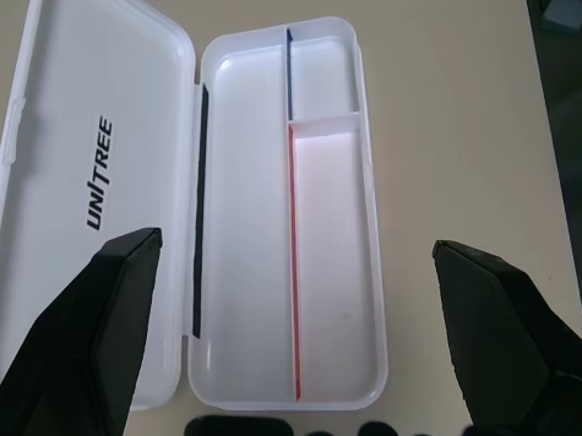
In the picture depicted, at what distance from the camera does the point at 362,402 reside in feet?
0.65

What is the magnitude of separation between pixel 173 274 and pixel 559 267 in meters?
0.17

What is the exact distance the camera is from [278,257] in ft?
0.75

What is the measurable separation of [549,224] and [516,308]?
146 millimetres

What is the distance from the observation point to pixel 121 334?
91 mm

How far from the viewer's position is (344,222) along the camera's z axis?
0.23 meters

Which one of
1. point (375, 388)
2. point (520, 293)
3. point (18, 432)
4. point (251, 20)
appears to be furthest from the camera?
point (251, 20)

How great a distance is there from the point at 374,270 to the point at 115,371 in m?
0.15

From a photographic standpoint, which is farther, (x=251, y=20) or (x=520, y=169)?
(x=251, y=20)

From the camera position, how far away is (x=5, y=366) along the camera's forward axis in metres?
0.16

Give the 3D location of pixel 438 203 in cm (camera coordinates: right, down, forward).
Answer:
(6.7, -0.6, 22.7)

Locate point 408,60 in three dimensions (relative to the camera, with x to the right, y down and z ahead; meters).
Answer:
(0.061, -0.082, 0.258)

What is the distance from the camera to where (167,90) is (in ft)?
0.84

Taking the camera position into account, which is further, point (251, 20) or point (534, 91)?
point (251, 20)

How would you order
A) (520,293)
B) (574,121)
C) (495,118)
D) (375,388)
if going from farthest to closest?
(574,121) > (495,118) > (375,388) > (520,293)

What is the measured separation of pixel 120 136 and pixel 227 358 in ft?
0.38

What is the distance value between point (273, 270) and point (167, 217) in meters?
0.06

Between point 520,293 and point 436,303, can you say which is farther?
point 436,303

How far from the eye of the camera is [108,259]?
0.10 metres

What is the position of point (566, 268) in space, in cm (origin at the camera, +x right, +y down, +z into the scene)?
(11.4, 2.1, 20.6)

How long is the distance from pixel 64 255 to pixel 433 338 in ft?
0.51

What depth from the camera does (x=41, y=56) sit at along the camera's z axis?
0.20 m

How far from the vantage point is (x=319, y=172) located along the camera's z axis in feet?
0.79
